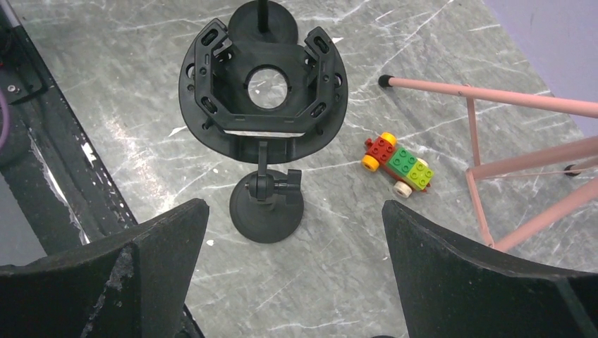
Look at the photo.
How far is the point at (453, 161) from me, looking through this camera? Measure in cm. Answer in JSON. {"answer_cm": 50.6}
Quick one: depth of the point at (571, 24)? Measure in cm. Answer in JSON. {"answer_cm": 47.1}
Depth of the point at (576, 253) from the viewer? Measure in cm. Answer in JSON. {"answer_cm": 49.9}
What's the 3D distance the point at (583, 24) to the point at (104, 253)? Measure in cm. Answer in JSON. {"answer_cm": 65.2}
